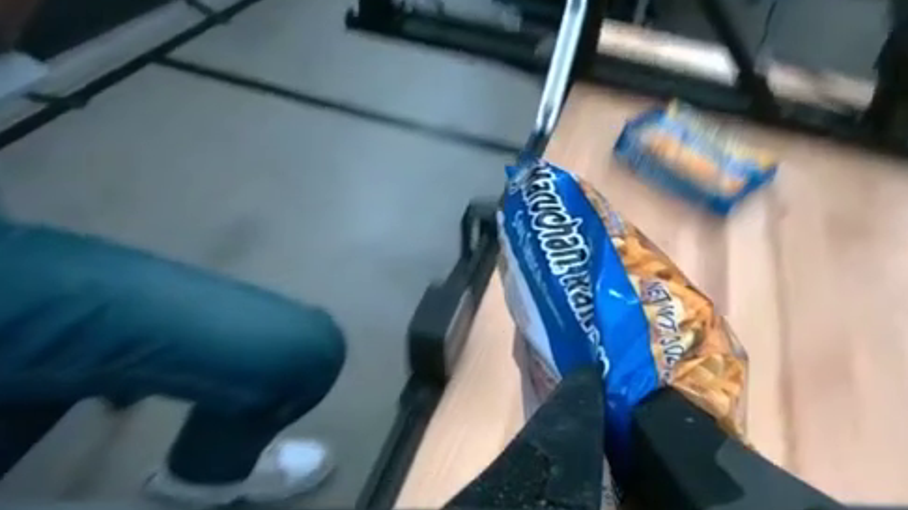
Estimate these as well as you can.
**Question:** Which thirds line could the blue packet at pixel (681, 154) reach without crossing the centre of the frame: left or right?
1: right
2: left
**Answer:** 1: right

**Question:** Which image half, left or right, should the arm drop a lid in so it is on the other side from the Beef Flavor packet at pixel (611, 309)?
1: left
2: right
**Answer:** 1: left

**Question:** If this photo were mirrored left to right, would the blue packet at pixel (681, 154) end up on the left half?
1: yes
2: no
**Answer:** 1: yes

